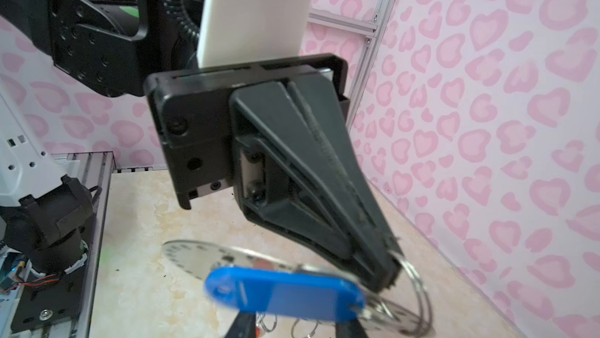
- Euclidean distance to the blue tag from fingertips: 3 cm.
